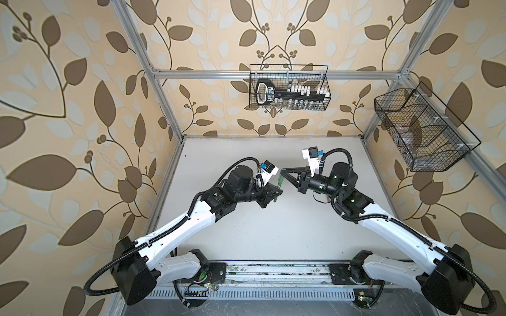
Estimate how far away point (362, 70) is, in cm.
92.4
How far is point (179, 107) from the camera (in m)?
1.107
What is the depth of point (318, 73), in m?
0.909
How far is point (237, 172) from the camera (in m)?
0.553
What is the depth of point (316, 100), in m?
0.884
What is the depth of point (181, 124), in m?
1.196
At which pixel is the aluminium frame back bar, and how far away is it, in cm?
(244, 74), 91.2 cm
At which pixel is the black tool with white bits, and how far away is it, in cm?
(266, 93), 85.2 cm
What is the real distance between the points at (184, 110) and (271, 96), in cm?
54.8
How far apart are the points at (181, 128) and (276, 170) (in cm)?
83.7
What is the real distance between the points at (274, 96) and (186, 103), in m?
0.524
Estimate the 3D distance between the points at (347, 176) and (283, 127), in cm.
71.6
